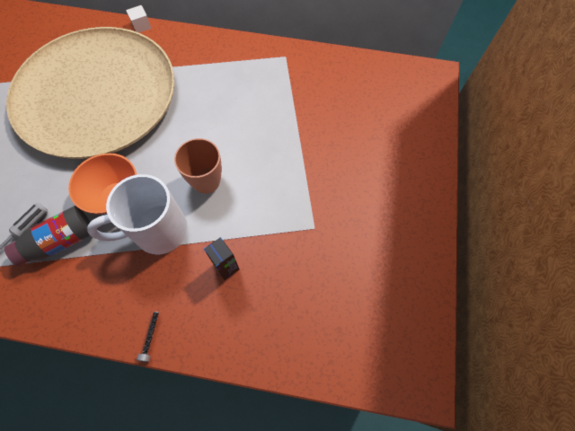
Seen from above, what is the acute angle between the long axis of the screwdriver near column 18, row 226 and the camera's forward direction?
33 degrees

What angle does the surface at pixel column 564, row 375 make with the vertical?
0 degrees

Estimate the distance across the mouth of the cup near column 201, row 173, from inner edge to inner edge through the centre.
54 millimeters

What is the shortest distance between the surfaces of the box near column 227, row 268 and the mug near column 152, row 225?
53 millimeters

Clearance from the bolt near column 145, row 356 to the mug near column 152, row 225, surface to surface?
75 millimeters

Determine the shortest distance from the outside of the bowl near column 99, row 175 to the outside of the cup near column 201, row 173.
56 millimeters

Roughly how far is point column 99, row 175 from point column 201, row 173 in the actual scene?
140 millimeters

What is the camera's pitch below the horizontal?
67 degrees

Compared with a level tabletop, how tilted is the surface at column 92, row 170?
62 degrees

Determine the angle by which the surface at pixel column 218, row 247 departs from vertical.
90 degrees

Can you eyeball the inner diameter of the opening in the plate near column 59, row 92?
242 millimeters

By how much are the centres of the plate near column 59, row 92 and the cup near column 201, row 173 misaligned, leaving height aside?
234 millimeters

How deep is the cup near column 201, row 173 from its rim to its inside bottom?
60 millimeters

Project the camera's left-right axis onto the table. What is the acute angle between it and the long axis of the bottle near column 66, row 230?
32 degrees

